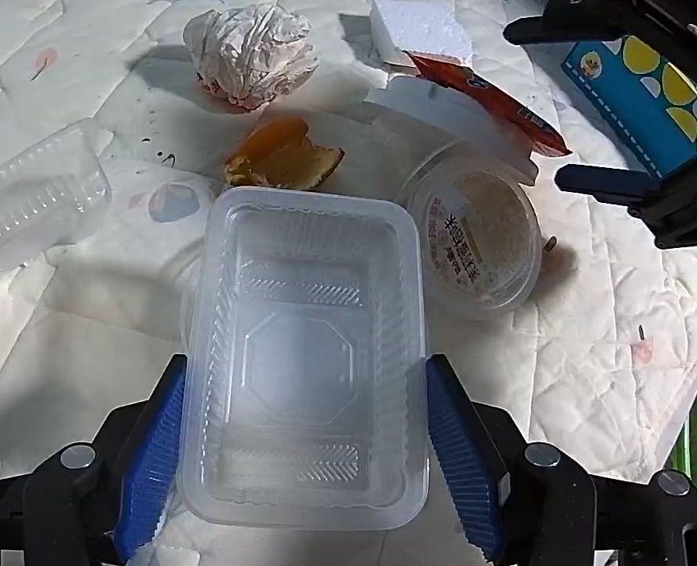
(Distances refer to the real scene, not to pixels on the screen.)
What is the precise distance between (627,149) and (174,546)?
0.428 metres

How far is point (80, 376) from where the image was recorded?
0.501ft

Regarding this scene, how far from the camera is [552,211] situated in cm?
27.9

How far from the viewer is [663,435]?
23.7 cm

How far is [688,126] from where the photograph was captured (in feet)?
0.979

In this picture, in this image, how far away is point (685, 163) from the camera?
190mm

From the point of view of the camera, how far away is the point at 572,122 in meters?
0.340

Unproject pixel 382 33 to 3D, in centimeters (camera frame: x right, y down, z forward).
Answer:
(2.5, -16.2, 28.3)

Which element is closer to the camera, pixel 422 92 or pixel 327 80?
pixel 422 92

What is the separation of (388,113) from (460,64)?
11.8cm

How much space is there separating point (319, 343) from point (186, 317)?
63 mm

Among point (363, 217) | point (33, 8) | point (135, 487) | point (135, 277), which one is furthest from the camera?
point (33, 8)

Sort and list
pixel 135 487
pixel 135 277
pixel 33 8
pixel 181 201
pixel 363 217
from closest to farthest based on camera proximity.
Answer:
pixel 135 487, pixel 363 217, pixel 135 277, pixel 181 201, pixel 33 8

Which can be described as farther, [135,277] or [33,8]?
[33,8]

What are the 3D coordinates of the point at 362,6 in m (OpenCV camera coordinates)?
(0.015, -0.210, 0.323)

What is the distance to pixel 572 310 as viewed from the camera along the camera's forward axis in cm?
24.6

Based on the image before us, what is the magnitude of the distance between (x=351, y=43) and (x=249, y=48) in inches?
4.61

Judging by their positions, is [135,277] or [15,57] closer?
[135,277]

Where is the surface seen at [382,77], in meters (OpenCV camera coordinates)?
(0.023, -0.130, 0.285)

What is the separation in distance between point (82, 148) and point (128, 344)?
0.074m

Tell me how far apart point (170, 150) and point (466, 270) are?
14.6cm

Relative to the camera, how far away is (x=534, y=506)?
7.2cm

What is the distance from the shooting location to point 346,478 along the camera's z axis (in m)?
0.130
